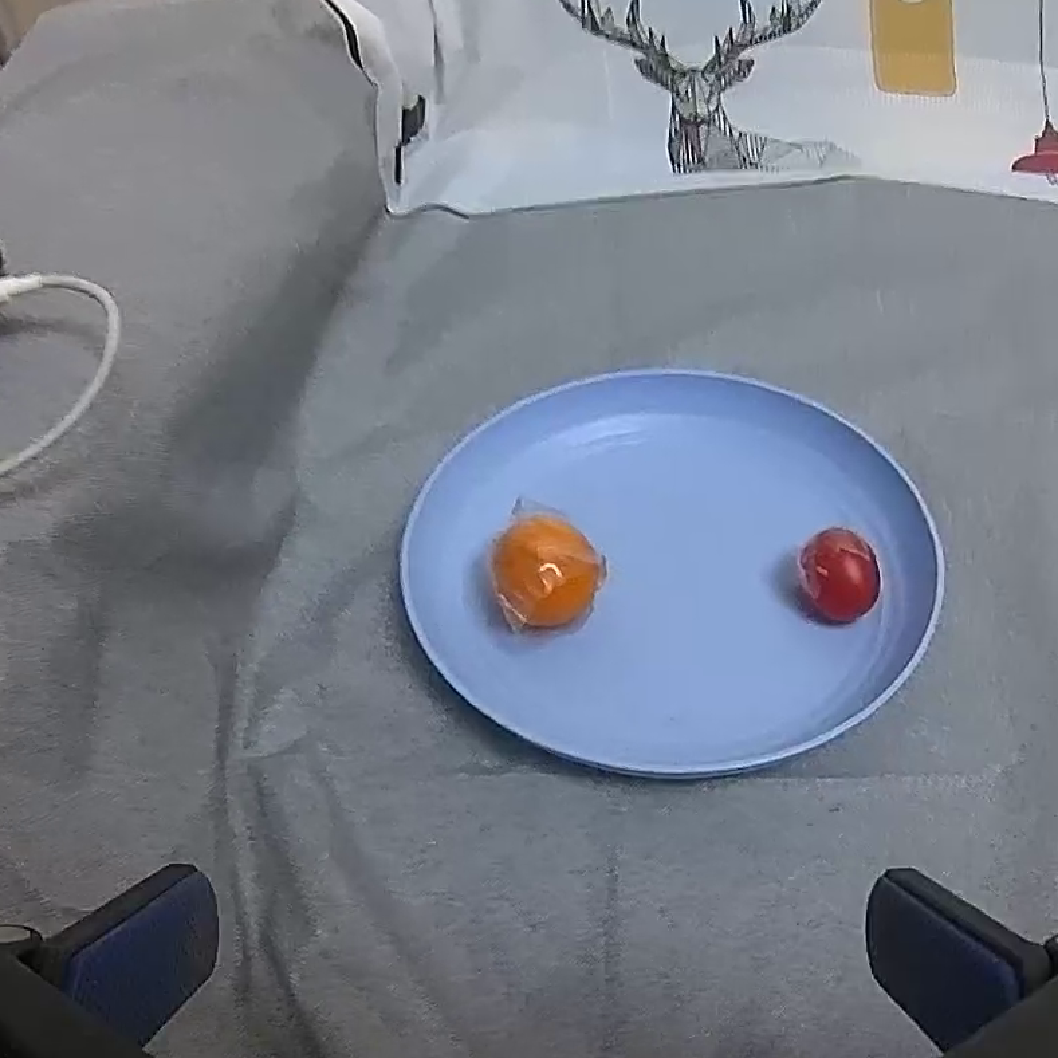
How much distance separates the camera from the tomato?
1) 9.3 inches
2) 13.6 inches
2
Tell me the width of the tomato in the real world.
1) 1.2 inches
2) 3.6 inches
3) 2.1 inches
1
